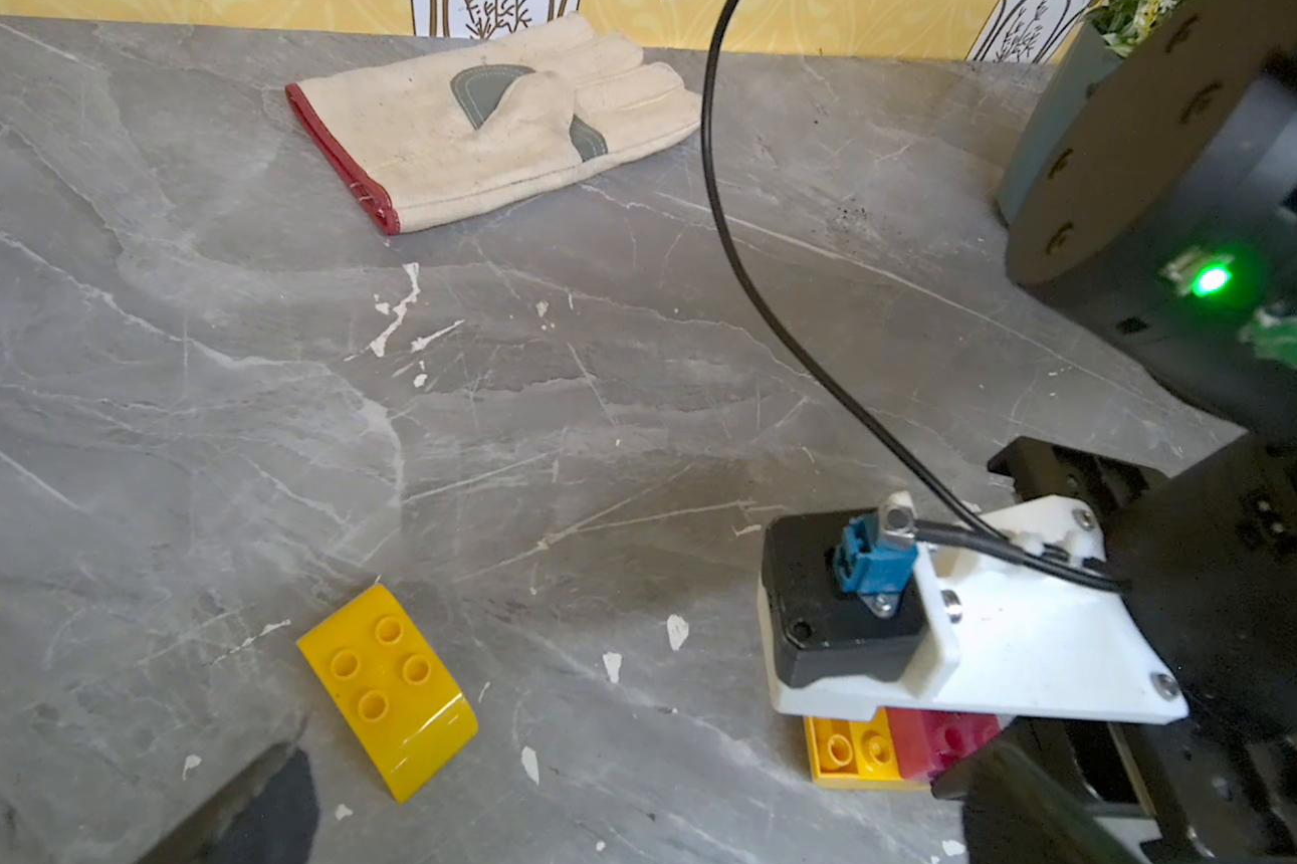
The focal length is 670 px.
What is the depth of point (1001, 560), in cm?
17.0
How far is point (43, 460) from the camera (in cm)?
25.7
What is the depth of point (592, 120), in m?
0.439
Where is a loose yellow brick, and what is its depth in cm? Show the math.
Pixel: (386, 691)
Edge pixels: (340, 609), (442, 767)
Span in pixels = √((442 − 340)² + (767 − 609)²) = 188 px
Real span ≈ 6.0 cm
Distance from the camera = focal length × real span ÷ span in pixels = 670 × 6.0 ÷ 188 = 21.4 cm
